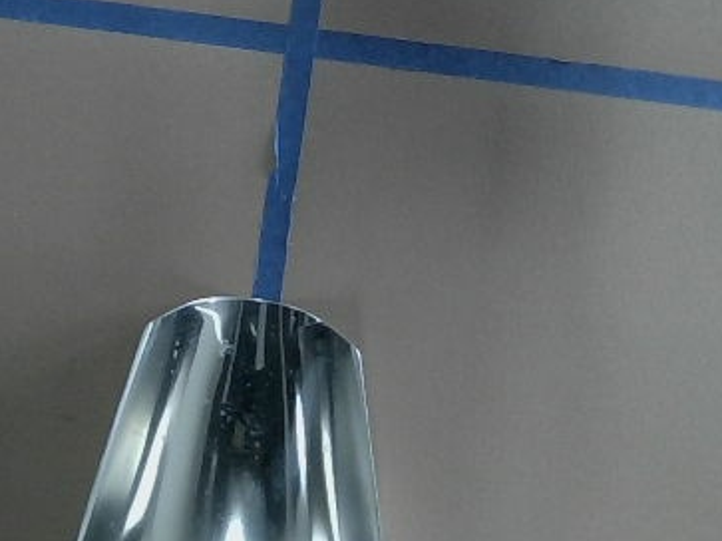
Depth reading at the point at (34, 364)?
1) 310 millimeters
2) 472 millimeters
3) 721 millimeters
4) 203 millimeters
Answer: 1) 310 millimeters
how far away is the point at (599, 366) from the camera in this shot
1) 708 millimeters
2) 155 millimeters
3) 1511 millimeters
4) 332 millimeters
Answer: 4) 332 millimeters
Give the depth of the point at (76, 388) relative to the camera.
1) 311 millimeters
2) 185 millimeters
3) 875 millimeters
4) 521 millimeters
Answer: 1) 311 millimeters
Is the point at (713, 398) less than 200 millimeters out from the lens?
1) Yes
2) No
Answer: 2) No
distance the point at (142, 187) and the point at (255, 283)
1) 17 millimeters
2) 52 millimeters
3) 91 millimeters
4) 30 millimeters
Answer: 2) 52 millimeters
Looking at this photo, what's the depth of the point at (130, 213)?
1) 317 millimeters
2) 199 millimeters
Answer: 1) 317 millimeters
